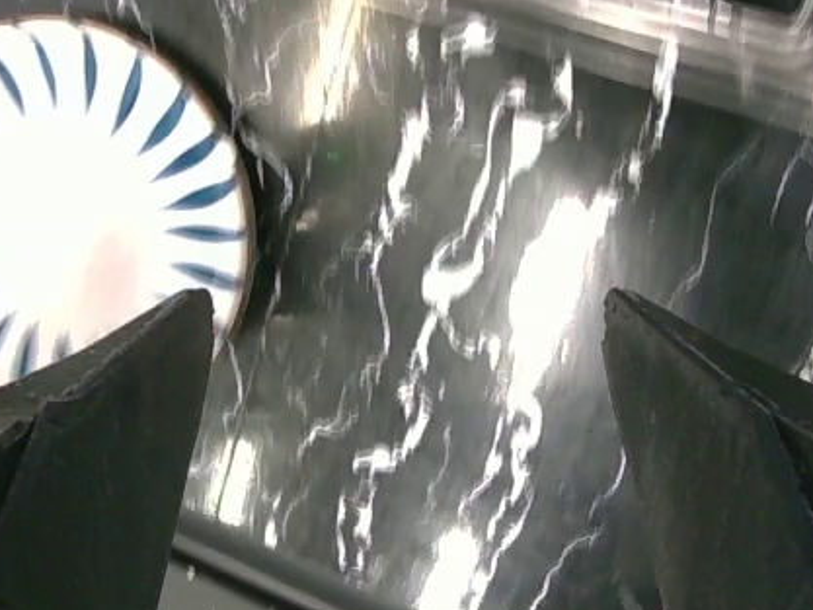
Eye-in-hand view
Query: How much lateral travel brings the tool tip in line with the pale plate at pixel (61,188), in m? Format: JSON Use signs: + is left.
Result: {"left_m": 0.178}
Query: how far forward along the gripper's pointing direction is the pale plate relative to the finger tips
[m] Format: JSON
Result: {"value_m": 0.178}
